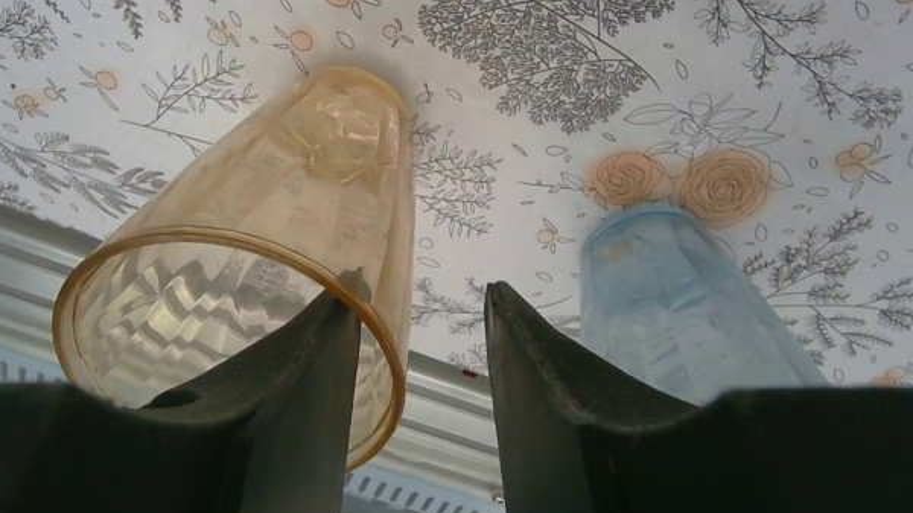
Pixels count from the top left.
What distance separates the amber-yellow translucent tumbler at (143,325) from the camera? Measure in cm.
15.0 centimetres
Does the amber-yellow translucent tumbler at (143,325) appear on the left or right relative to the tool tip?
left
